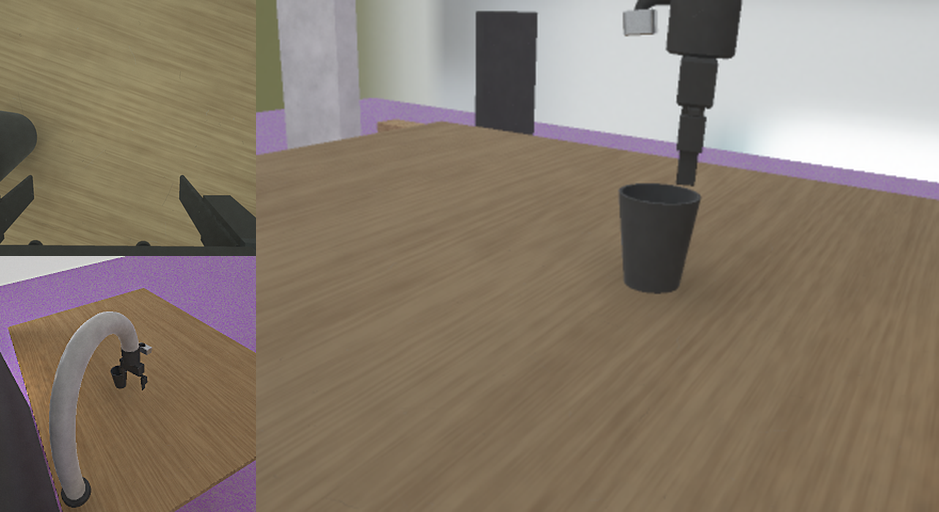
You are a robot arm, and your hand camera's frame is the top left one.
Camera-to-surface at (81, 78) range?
The camera is 20.5 centimeters from the surface at (81, 78).
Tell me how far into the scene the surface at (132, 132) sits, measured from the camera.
Its depth is about 21.4 centimeters.
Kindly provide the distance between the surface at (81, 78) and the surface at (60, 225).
That's roughly 16.7 centimeters.
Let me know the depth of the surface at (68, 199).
It's roughly 22.1 centimeters from the lens.
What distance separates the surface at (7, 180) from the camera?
Depth: 21.6 centimeters.
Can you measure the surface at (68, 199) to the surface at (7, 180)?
That's roughly 7.3 centimeters.
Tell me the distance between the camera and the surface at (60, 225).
The depth is 22.5 centimeters.
